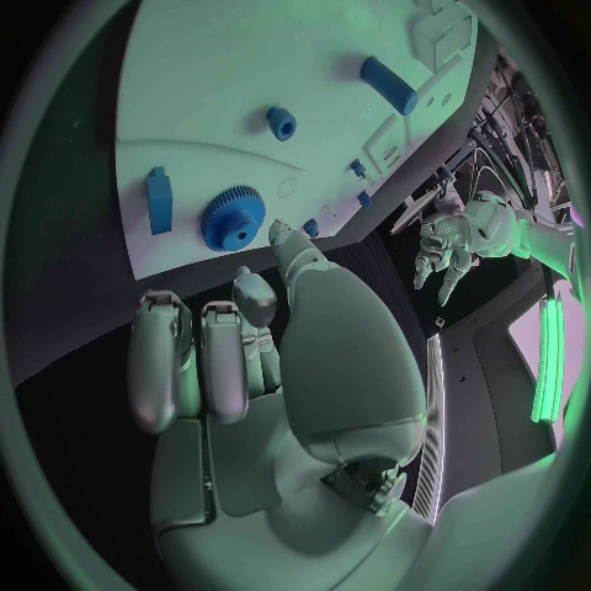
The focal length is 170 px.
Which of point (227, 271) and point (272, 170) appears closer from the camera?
point (272, 170)

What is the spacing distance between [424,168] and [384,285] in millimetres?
1670

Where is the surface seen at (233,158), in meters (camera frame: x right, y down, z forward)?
(-0.041, -0.078, 0.098)

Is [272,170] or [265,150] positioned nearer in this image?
[265,150]

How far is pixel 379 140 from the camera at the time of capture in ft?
0.488

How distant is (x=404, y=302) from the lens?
2137 millimetres

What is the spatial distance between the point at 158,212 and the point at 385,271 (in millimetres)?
2386

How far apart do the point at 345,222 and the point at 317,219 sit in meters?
0.134

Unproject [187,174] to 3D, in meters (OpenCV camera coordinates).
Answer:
(-0.067, -0.064, 0.086)

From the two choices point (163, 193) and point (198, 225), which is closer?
point (163, 193)

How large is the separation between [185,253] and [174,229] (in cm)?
3.4

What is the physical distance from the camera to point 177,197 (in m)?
0.095

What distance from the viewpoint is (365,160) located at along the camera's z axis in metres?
0.188

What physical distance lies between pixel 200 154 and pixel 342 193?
8.69 inches

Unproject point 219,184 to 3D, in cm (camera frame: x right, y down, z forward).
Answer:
(-5.4, -6.8, 11.0)

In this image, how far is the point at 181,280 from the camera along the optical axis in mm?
182

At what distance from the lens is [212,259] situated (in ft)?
0.636

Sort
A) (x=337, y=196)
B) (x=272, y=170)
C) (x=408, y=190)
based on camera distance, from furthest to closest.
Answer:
(x=408, y=190)
(x=337, y=196)
(x=272, y=170)

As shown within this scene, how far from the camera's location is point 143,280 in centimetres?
13.2

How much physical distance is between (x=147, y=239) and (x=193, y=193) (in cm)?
5.1

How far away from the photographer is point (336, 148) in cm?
14.3

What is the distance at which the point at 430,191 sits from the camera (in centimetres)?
116.4

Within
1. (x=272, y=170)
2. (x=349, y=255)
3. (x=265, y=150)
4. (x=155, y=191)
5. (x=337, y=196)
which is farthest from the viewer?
(x=349, y=255)
